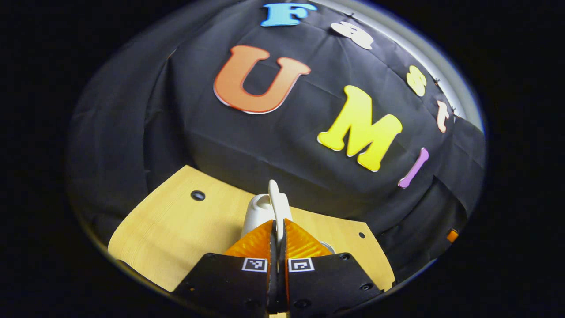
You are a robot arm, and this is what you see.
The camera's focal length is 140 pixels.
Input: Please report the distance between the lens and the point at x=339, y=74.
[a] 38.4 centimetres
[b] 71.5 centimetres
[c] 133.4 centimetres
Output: [a]
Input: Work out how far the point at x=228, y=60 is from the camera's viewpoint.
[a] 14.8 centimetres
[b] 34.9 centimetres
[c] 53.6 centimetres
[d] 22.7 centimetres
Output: [b]
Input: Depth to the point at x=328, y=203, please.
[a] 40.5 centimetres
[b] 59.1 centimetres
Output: [b]
